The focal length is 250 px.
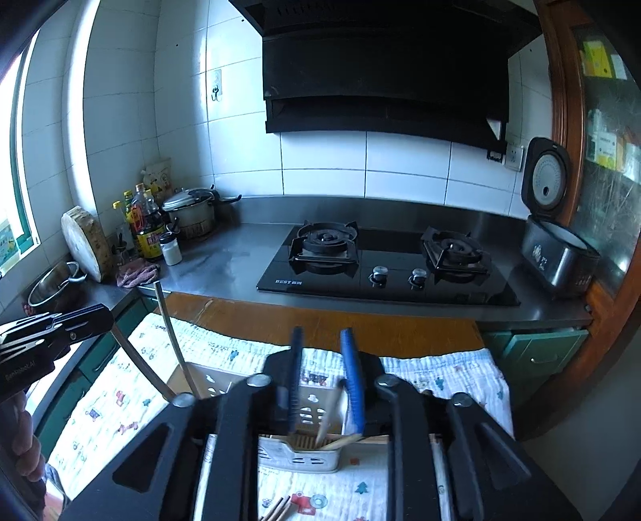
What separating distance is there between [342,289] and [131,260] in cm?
76.1

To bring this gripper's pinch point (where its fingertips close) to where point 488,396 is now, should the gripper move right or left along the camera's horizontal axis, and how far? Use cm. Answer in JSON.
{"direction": "right", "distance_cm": 29.2}

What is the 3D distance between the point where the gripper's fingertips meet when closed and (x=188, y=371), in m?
0.208

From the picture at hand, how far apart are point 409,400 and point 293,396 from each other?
3.8 cm

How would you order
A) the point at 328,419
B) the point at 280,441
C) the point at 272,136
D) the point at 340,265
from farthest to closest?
the point at 272,136 > the point at 340,265 > the point at 328,419 > the point at 280,441

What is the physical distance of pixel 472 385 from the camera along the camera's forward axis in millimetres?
340

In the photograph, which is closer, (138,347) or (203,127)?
(138,347)

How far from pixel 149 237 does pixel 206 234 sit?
26.5cm

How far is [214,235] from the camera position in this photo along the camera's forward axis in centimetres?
94.0

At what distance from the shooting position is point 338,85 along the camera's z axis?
24.99 inches

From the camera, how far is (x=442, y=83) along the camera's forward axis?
557 millimetres

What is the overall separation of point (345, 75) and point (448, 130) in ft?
1.307

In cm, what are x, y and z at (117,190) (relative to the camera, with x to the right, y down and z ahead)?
(-84.6, -34.7, 73.3)

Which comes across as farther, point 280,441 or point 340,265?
point 340,265

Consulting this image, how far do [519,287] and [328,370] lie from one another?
0.662m

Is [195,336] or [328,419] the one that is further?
[195,336]

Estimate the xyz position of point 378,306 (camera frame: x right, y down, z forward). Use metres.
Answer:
(0.139, 0.080, 0.567)

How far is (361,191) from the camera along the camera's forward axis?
919 mm

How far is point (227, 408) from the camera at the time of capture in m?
0.062

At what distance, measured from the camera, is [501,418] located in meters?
0.270

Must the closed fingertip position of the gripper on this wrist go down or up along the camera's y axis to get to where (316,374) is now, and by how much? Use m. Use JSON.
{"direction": "down", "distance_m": 0.133}

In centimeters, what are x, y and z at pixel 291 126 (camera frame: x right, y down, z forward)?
(-9.8, -51.8, 76.4)

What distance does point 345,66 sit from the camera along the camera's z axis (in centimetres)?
59.0

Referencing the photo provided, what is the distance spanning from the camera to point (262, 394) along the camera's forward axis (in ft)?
0.235

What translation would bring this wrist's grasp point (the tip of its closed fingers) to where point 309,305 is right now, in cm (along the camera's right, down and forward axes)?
(-2.4, 4.0, 45.3)

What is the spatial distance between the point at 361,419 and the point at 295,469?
28.1 centimetres

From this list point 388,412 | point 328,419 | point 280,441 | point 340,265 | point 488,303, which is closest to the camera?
point 388,412
